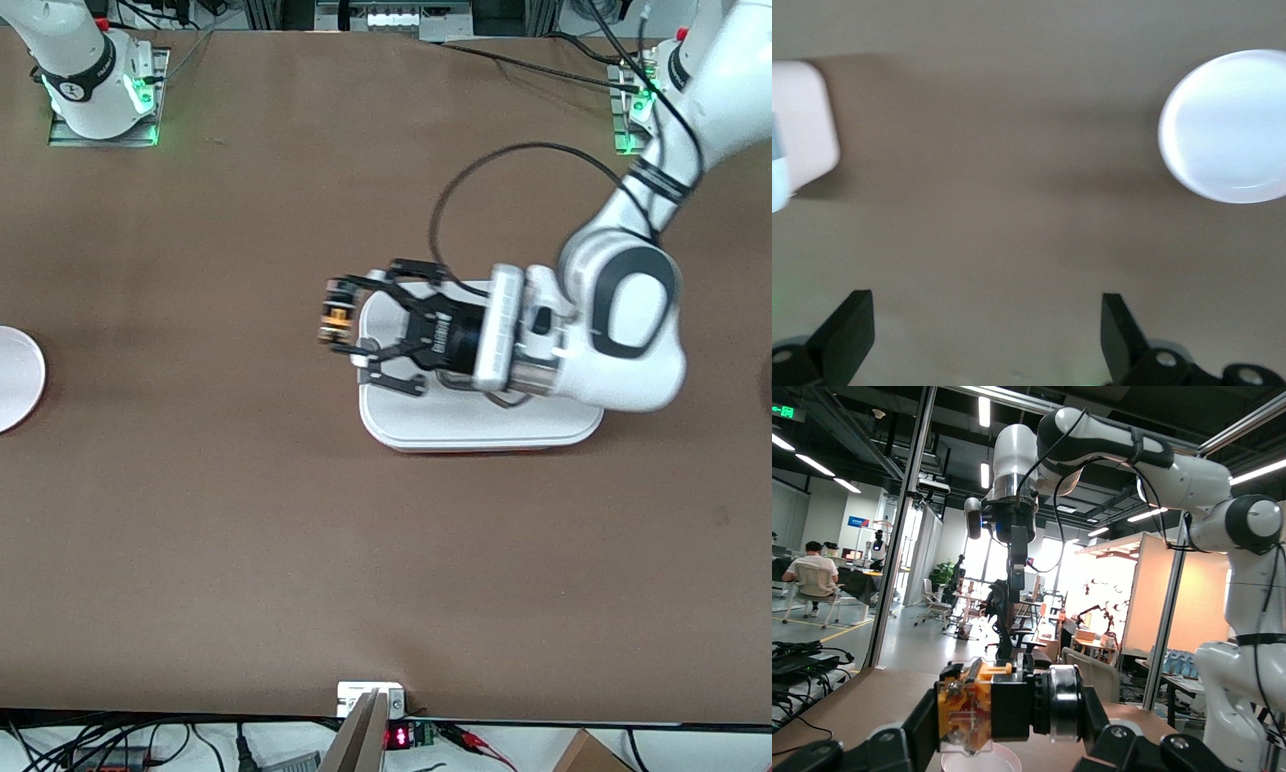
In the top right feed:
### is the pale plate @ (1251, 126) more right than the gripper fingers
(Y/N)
Y

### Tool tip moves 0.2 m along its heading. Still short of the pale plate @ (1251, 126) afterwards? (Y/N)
Y

